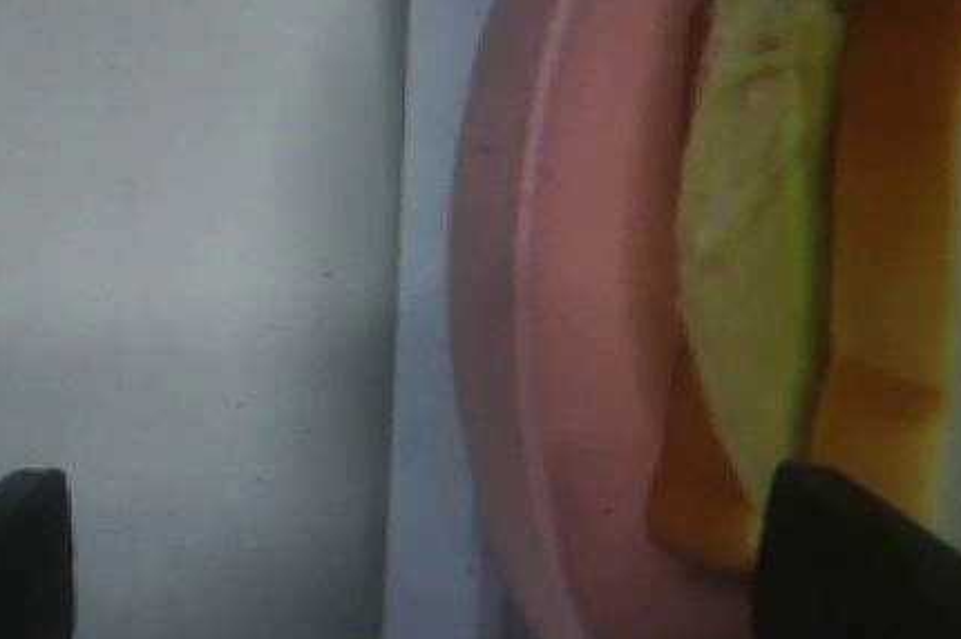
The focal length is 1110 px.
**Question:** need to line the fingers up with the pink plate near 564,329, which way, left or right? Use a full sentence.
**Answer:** To grasp the pink plate near 564,329, the jaws have to slide right.

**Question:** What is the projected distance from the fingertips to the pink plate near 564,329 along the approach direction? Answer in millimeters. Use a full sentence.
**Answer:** In the pointing direction, the distance still to close between the jaws and the pink plate near 564,329 is 71 mm.

